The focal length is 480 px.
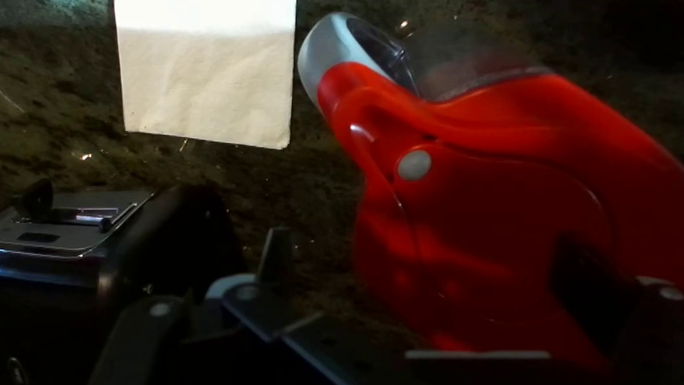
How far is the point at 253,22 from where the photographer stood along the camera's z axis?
16.54 inches

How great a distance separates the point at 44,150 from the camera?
48.8 cm

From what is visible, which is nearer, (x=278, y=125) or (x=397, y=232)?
(x=397, y=232)

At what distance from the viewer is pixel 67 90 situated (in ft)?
1.504

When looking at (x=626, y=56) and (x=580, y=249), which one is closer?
(x=580, y=249)

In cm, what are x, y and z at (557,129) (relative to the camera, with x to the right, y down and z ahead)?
(8.5, -2.5, 19.3)

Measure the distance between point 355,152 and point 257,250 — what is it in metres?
0.349

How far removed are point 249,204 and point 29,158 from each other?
23.2cm

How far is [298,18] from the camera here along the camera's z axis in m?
0.419

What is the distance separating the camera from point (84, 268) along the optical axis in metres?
0.352

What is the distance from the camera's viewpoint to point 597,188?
0.196 m

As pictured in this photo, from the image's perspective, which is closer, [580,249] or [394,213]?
[580,249]

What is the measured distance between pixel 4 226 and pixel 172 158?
0.157 metres

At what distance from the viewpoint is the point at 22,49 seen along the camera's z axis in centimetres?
44.2

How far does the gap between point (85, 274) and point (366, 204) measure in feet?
0.794

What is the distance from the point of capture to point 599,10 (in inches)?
15.93

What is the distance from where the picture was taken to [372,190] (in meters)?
0.217

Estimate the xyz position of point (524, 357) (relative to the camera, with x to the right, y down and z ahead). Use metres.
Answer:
(0.037, 0.033, 0.098)

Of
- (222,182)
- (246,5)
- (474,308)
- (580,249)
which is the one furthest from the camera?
(222,182)

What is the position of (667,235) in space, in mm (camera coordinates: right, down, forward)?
(129, 17, 195)

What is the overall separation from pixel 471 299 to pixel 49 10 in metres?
0.434

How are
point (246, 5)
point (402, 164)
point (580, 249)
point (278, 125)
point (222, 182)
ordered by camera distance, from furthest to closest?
point (222, 182) → point (278, 125) → point (246, 5) → point (402, 164) → point (580, 249)
